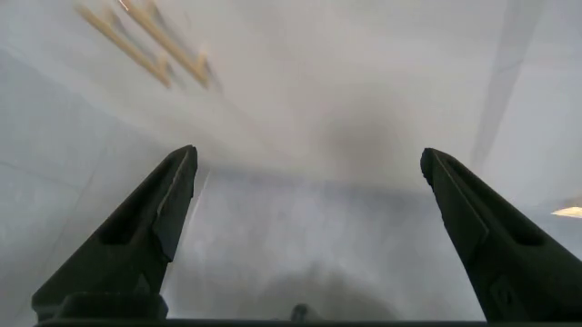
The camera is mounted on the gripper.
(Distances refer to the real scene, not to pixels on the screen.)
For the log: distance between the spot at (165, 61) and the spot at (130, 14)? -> roughly 7.2 centimeters
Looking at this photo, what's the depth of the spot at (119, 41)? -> 34.6 centimeters.
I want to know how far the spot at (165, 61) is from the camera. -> About 36.1 centimeters.
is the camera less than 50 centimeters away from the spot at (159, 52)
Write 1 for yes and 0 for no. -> 1
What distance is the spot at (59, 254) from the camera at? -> The depth is 72.7 centimeters.
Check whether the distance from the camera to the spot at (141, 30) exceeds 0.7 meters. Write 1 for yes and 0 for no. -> 0
